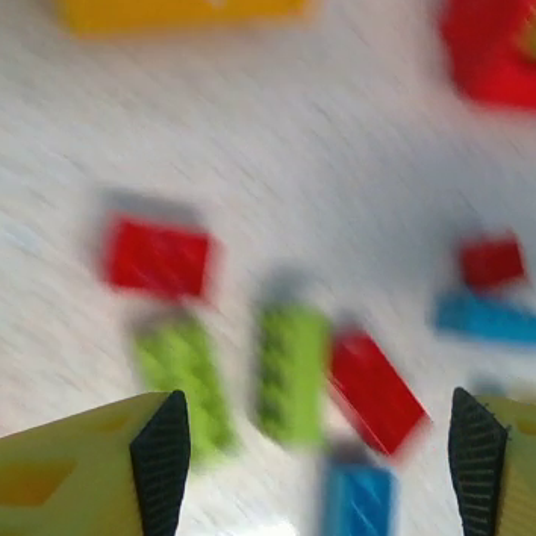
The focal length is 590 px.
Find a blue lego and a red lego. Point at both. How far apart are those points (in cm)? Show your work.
Blue lego: at (356, 512), depth ≈ 29.2 cm
Red lego: at (374, 386), depth ≈ 30.3 cm
Gap across the image ≈ 6.0 cm
Depth gap = 30.3 − 29.2 = 1.1 cm
Straight-line distance = √(gap across the image² + depth gap²) = √(6.0² + 1.1²) = 6.1 cm
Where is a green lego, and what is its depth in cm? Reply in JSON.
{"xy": [289, 370], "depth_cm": 27.1}
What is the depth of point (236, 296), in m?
0.295
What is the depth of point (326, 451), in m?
0.309
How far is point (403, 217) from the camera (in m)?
0.349
